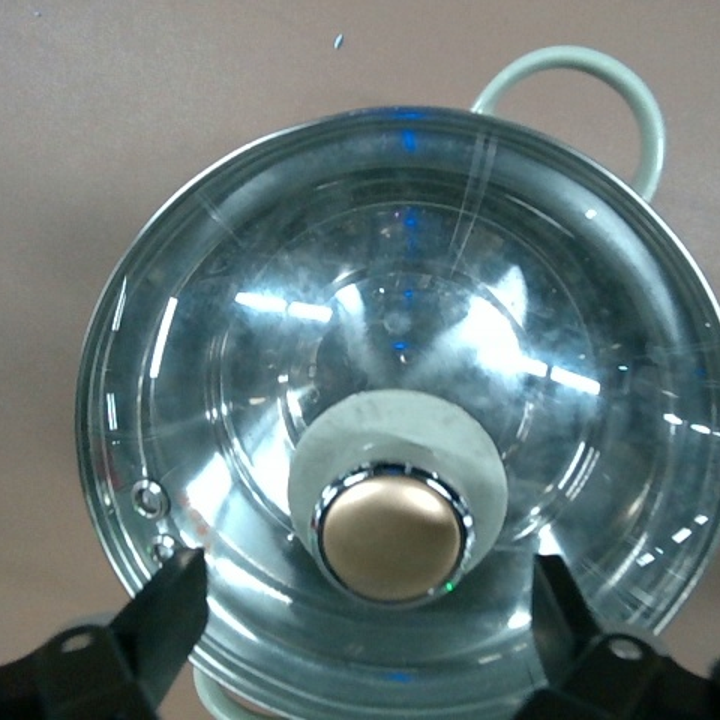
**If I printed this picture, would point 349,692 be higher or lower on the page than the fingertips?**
lower

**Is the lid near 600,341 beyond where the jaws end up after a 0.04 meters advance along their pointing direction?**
yes

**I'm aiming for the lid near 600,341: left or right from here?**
right

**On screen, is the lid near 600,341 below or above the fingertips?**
above

